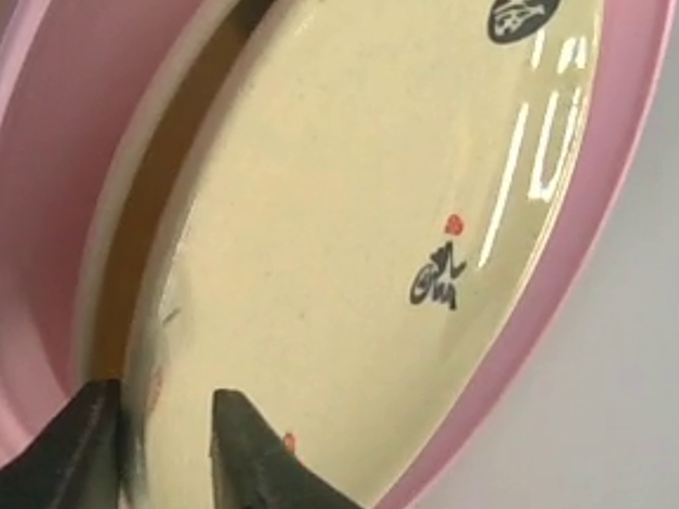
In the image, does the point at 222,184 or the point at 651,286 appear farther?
the point at 651,286

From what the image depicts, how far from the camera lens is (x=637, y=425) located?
26.0cm

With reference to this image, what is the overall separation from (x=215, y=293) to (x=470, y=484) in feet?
0.479

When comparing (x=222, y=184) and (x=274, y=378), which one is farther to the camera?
(x=274, y=378)

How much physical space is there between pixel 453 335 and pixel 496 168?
0.139 ft

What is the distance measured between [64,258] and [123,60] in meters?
0.030

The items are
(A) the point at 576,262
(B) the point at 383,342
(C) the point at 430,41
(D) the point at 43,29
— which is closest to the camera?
(D) the point at 43,29

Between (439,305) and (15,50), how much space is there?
0.395ft

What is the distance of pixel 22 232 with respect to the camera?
0.123 metres

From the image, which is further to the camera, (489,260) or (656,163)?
(656,163)

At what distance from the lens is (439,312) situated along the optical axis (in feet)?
0.674

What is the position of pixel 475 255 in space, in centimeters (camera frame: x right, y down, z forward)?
(2.8, 0.0, 20.6)

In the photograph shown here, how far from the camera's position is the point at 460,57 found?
6.49 inches

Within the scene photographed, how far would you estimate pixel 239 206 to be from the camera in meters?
0.135

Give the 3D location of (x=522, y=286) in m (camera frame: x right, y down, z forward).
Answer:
(0.043, 0.008, 0.231)

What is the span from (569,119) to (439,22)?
0.058 m

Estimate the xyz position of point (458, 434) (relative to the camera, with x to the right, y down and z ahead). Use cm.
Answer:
(3.1, 4.9, 25.6)

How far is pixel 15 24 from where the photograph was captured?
0.104m

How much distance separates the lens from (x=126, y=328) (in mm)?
130

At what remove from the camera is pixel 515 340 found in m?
0.256

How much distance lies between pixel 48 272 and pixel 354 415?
0.086 metres

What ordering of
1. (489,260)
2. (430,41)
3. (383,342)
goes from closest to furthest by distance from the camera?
(430,41)
(383,342)
(489,260)

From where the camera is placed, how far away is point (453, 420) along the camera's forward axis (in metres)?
0.256
